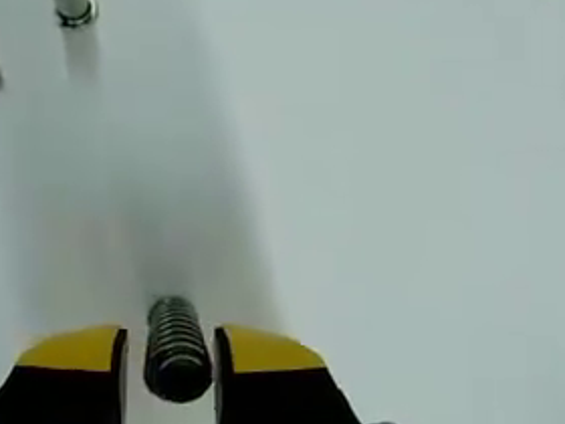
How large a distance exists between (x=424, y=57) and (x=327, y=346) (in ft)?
0.405

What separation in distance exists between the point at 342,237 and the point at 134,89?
0.091m

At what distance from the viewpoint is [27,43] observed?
125 millimetres

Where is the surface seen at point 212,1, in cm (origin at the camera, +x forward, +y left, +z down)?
(14.5, 2.3, -7.9)

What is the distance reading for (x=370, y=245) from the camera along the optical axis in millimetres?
161

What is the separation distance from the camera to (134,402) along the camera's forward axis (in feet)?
0.440

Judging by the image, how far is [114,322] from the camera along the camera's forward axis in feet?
0.436

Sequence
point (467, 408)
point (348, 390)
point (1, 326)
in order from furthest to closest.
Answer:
point (467, 408) → point (348, 390) → point (1, 326)

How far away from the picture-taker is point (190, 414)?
140 mm

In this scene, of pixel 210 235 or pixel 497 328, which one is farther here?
pixel 497 328

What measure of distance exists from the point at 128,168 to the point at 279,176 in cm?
5.2

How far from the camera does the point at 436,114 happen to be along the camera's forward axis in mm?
173

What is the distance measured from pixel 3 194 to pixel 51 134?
1.09 inches

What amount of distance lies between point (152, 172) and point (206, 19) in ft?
0.200

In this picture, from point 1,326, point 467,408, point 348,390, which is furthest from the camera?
point 467,408

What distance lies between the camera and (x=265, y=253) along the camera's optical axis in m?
0.149

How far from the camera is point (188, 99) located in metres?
0.142

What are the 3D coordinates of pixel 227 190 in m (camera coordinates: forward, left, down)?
(0.145, 0.019, -0.007)

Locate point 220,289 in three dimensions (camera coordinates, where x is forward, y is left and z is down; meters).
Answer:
(0.144, 0.020, 0.027)

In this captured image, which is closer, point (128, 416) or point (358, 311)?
point (128, 416)

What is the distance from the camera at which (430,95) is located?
17.3cm

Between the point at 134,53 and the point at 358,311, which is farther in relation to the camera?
the point at 358,311

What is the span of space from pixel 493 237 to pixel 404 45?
93 millimetres
